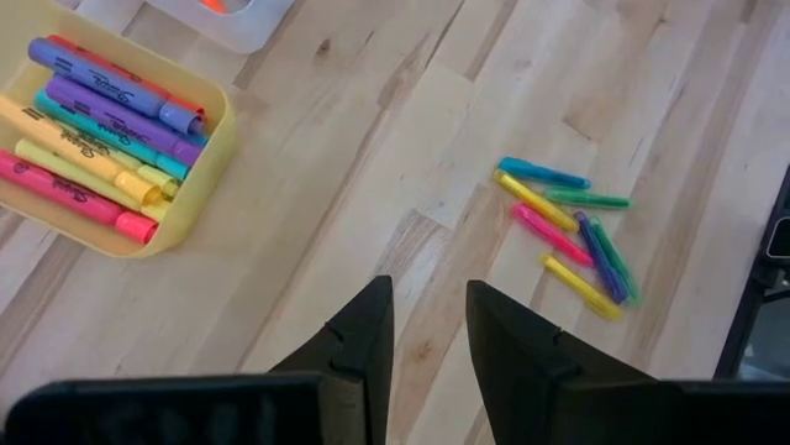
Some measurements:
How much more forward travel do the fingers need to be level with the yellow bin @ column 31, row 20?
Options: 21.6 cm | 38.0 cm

21.6 cm

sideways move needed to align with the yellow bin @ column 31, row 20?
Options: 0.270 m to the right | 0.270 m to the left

0.270 m to the left

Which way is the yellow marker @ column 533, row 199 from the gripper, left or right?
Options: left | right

right

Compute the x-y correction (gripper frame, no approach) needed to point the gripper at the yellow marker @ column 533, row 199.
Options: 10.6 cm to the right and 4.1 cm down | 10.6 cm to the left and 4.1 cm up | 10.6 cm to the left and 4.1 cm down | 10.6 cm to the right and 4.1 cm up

10.6 cm to the right and 4.1 cm down

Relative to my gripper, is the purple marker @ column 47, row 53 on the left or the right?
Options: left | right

left

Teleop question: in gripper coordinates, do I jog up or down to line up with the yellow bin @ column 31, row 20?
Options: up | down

up

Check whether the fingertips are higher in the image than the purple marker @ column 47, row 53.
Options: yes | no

no

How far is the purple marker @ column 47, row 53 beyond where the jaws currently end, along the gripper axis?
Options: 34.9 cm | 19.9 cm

19.9 cm

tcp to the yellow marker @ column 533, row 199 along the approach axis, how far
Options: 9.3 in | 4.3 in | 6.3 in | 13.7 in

9.3 in

